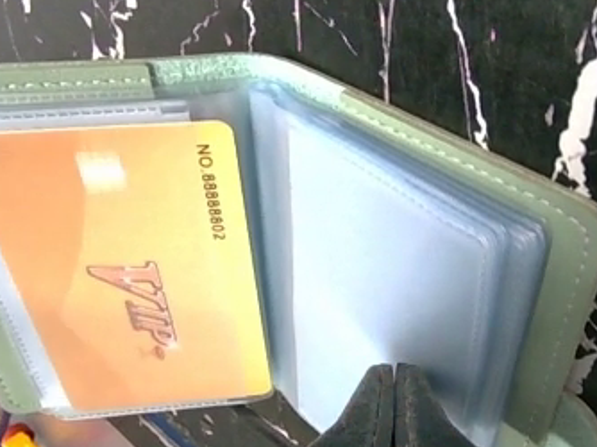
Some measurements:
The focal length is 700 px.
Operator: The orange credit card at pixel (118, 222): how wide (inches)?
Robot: 2.1 in
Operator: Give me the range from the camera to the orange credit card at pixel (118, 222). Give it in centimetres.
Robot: 15.2 cm
